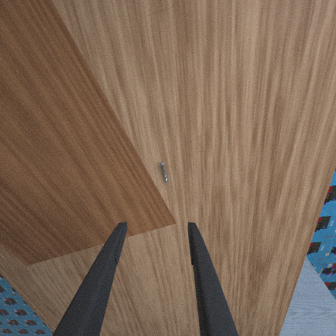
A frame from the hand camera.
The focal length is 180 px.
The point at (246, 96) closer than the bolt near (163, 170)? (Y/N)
Y.
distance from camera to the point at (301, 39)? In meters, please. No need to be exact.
Approximately 0.14m.
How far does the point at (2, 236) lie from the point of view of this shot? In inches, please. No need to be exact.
Approximately 11in.
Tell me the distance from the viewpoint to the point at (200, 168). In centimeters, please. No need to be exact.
Approximately 20cm.
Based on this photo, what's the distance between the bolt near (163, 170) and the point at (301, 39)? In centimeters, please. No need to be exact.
Approximately 16cm.
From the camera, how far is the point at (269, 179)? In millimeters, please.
Approximately 202mm.
